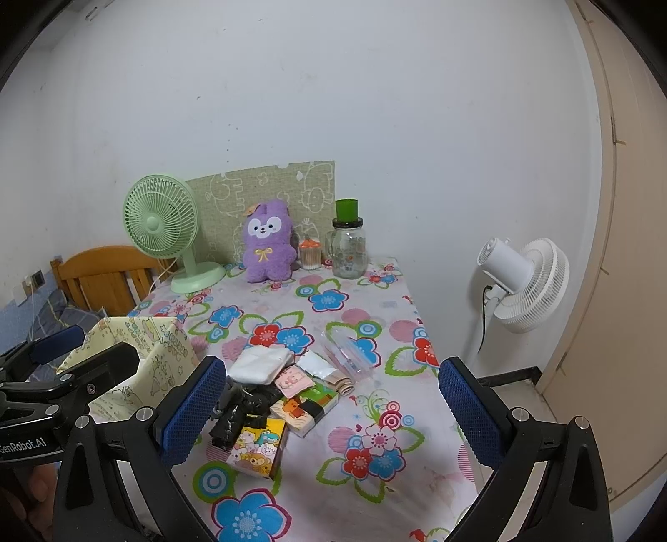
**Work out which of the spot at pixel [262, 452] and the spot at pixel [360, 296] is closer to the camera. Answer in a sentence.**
In the comparison between the spot at pixel [262, 452] and the spot at pixel [360, 296], the closer to the camera is the spot at pixel [262, 452].

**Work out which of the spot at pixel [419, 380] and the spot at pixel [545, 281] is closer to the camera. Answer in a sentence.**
In the comparison between the spot at pixel [419, 380] and the spot at pixel [545, 281], the closer to the camera is the spot at pixel [419, 380].

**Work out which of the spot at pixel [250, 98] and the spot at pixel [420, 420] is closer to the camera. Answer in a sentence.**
In the comparison between the spot at pixel [250, 98] and the spot at pixel [420, 420], the closer to the camera is the spot at pixel [420, 420].

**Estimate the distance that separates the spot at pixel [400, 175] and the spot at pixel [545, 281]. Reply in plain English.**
Straight-line distance, the spot at pixel [400, 175] to the spot at pixel [545, 281]: 0.476 metres.

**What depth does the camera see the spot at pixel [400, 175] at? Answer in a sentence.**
The spot at pixel [400, 175] has a depth from the camera of 0.639 metres.

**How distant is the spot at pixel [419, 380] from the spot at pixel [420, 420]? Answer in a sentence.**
The distance of the spot at pixel [420, 420] from the spot at pixel [419, 380] is about 0.070 metres.

